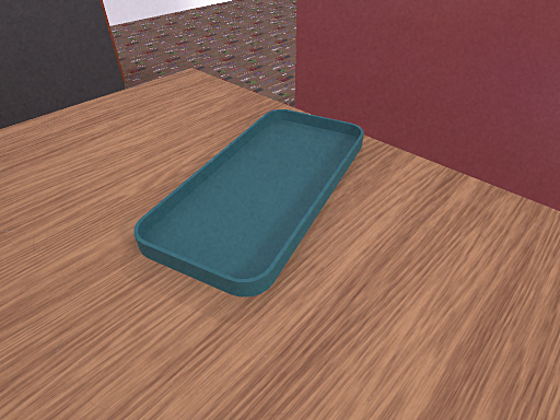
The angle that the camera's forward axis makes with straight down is 50 deg.
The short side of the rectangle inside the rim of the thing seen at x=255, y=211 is 14 centimetres.
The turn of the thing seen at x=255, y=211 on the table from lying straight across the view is 63 deg.
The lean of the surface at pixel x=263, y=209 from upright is 90 deg.
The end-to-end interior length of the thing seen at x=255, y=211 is 30 centimetres.
